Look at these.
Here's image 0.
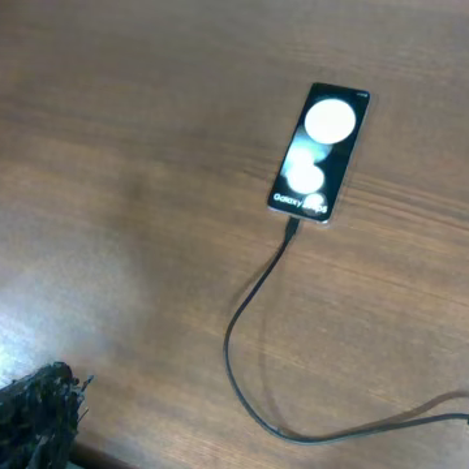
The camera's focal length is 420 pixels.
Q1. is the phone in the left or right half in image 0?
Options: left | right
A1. right

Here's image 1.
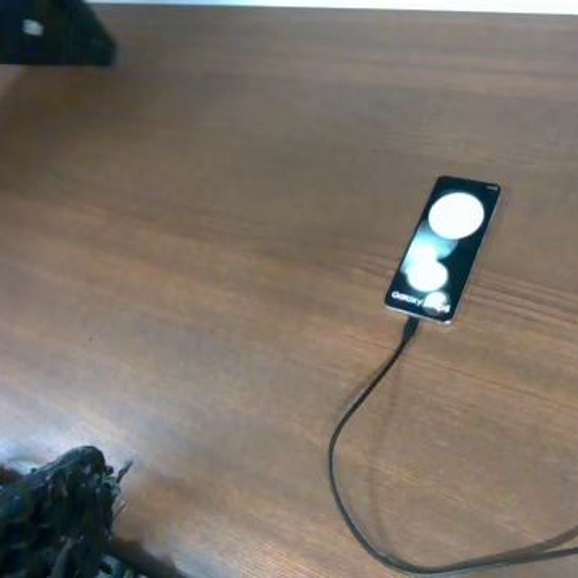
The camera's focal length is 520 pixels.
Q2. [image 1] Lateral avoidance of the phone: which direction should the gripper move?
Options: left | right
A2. left

